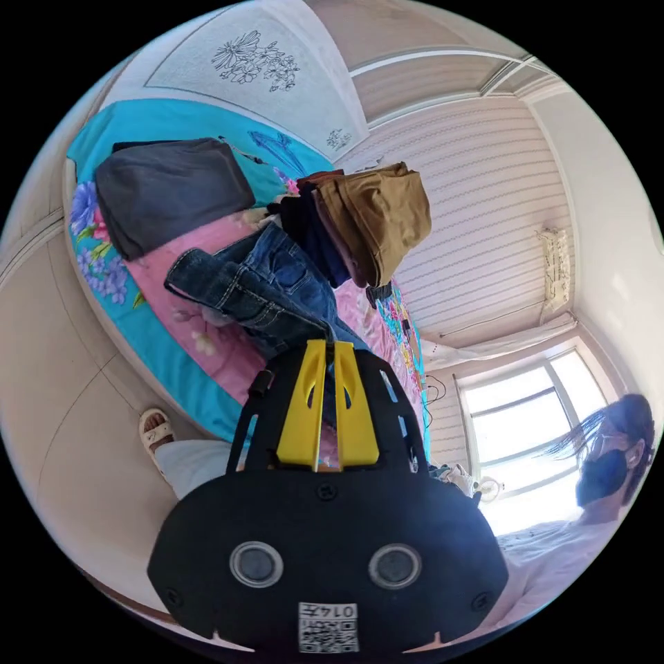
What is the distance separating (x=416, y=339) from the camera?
1.96 m

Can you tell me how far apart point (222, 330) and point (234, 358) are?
0.05 m

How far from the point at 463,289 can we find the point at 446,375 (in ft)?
3.46

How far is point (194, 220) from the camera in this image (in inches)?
9.16

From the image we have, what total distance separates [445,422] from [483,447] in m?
0.53

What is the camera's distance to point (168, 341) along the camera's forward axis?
21.1 centimetres

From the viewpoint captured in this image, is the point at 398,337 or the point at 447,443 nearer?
the point at 398,337

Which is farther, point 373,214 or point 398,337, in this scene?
point 398,337

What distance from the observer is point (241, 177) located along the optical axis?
32.5 cm

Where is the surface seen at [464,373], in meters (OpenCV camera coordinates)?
(1.567, 0.425, 2.040)

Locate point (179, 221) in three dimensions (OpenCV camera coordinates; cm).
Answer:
(-23.6, -17.8, 20.7)

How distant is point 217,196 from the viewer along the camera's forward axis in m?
0.27

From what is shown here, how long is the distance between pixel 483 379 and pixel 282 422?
2.65m

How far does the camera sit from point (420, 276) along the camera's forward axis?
6.036ft

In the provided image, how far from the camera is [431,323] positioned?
7.030 ft

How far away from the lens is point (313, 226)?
350 mm

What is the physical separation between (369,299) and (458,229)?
4.592ft

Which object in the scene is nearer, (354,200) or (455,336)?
(354,200)

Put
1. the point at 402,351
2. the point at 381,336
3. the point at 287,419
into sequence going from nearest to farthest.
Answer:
the point at 287,419 → the point at 381,336 → the point at 402,351

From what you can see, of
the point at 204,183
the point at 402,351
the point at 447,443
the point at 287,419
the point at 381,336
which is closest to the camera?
the point at 287,419

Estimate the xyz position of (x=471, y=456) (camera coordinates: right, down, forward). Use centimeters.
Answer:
(134.7, 116.5, 143.5)

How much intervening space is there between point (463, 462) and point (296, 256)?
7.217 ft

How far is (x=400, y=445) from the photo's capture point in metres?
0.06
